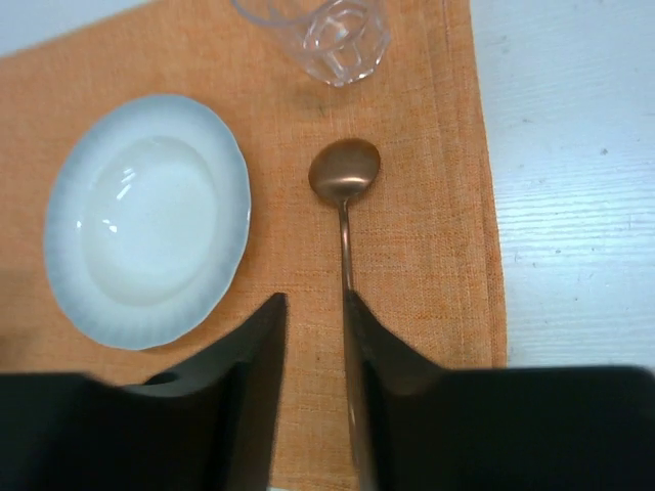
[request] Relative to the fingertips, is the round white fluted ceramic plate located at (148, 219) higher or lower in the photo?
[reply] Higher.
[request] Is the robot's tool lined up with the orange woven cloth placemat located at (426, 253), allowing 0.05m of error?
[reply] Nope.
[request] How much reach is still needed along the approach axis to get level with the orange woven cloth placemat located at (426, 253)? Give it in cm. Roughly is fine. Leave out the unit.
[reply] 8
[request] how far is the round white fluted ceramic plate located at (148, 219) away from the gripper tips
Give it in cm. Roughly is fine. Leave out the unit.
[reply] 22
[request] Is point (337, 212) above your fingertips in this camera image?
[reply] Yep.
